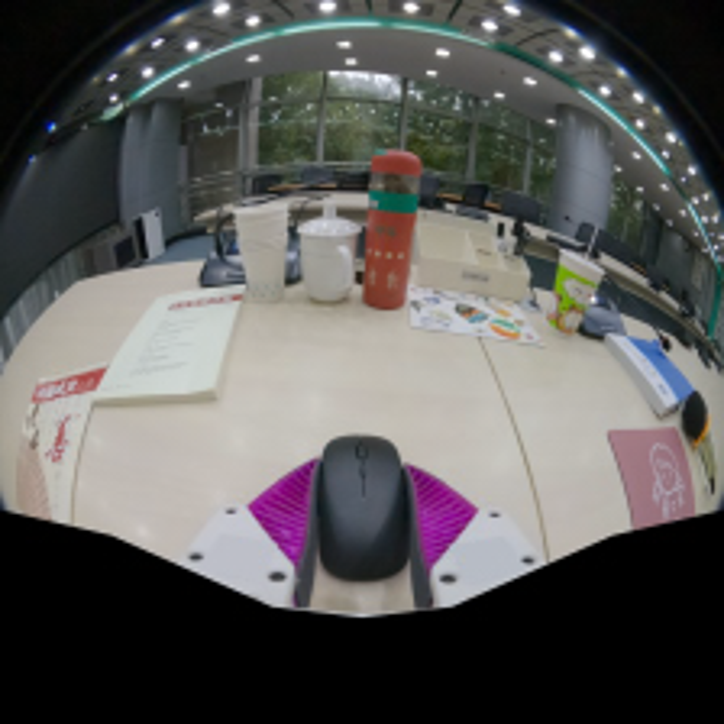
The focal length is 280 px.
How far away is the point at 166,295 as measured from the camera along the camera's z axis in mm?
401

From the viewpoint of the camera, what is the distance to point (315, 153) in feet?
12.410

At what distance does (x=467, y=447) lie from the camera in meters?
0.222

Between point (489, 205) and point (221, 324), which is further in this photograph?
point (489, 205)

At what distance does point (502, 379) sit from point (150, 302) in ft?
1.925

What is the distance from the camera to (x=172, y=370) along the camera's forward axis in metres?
0.257

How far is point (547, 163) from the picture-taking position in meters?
3.471

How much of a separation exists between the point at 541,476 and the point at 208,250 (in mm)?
3882

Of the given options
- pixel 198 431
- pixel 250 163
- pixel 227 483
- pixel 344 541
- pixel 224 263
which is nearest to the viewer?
pixel 344 541

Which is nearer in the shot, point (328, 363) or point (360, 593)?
point (360, 593)

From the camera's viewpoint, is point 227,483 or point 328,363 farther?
point 328,363

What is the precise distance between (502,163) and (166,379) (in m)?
5.912

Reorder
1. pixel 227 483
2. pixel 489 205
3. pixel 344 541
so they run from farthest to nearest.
pixel 489 205 → pixel 227 483 → pixel 344 541

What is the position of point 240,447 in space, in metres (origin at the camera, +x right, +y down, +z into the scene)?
(-0.099, 0.071, 0.208)

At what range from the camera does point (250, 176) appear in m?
3.721

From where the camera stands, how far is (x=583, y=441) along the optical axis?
0.221 metres

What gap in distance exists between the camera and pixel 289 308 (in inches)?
15.49

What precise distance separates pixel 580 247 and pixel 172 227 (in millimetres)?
5508

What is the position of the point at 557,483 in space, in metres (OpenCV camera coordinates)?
(0.172, 0.108, 0.187)

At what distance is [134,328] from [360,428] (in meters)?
0.370

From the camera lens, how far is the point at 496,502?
0.179 meters

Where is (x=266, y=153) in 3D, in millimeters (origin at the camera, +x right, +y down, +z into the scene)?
(-1659, -3593, 3683)

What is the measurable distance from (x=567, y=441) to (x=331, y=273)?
350 mm
